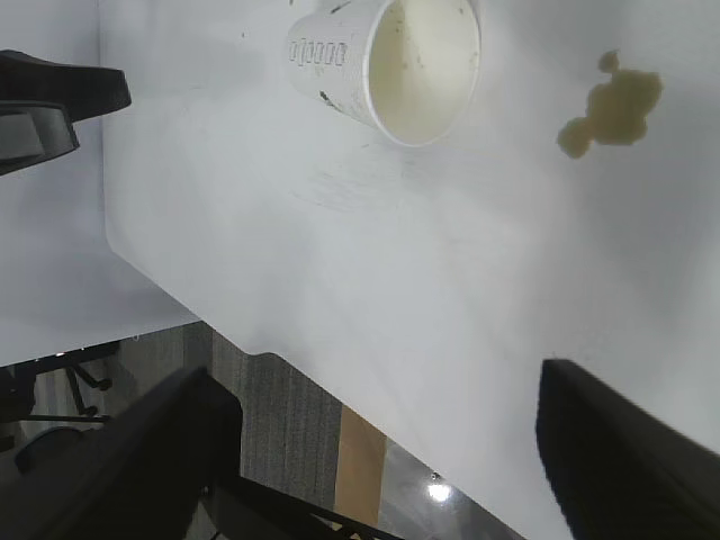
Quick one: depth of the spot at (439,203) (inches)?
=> 14.6 in
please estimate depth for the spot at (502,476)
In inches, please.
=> 14.1 in
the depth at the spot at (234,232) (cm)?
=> 54.6 cm
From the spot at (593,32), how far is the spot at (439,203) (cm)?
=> 13.0 cm
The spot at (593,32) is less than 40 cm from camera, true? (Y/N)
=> Y
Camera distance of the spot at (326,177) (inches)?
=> 17.5 in
